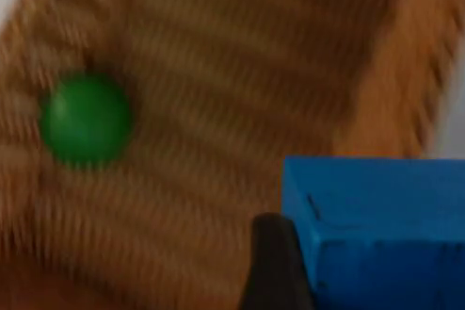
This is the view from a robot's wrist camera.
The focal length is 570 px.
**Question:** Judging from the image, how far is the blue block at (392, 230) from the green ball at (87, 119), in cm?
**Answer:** The distance from the blue block to the green ball is 18.1 centimetres.

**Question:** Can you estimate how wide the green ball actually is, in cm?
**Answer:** The span of the green ball from edge to edge is 4.4 centimetres.

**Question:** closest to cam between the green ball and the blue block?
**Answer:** When the green ball and the blue block are compared by distance to the camera, the closer is the blue block.

